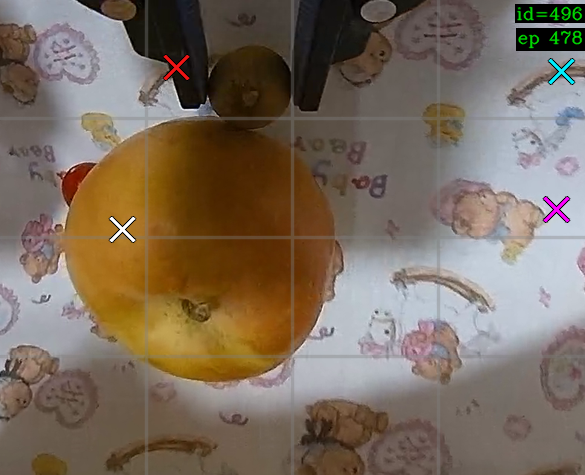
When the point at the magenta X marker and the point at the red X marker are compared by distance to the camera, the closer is the point at the red X marker.
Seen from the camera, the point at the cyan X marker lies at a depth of 13.0 cm.
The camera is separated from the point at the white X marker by 11.2 cm.
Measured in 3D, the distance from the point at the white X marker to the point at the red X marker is 4.4 cm.
